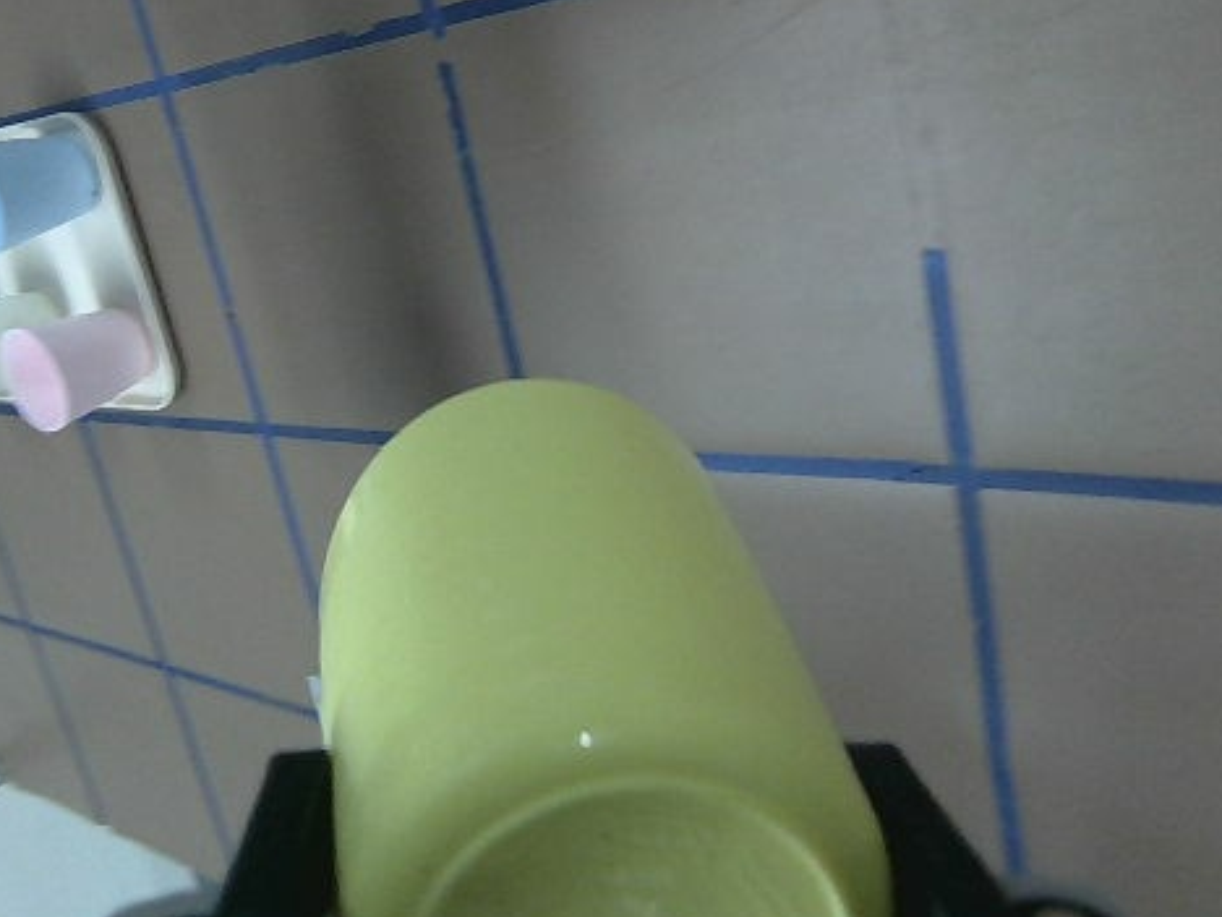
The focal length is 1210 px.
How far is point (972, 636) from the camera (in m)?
0.555
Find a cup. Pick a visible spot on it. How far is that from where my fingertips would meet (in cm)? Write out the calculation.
Where the fingertips would meet: at (583, 809), depth ≈ 16.0 cm
Cup: at (74, 367), depth ≈ 83.5 cm
Ahead = object depth - fingertip depth = 83.5 - 16.0 = 67.5 cm
Right of the fingertips ≈ -29.9 cm
Down from the fingertips ≈ -6.1 cm
Straight-line distance = √(ahead² + right² + down²) = √(67.5² + (-29.9)² + (-6.1)²) = 74.1 cm
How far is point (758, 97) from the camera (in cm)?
52.5
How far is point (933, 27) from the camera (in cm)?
46.8
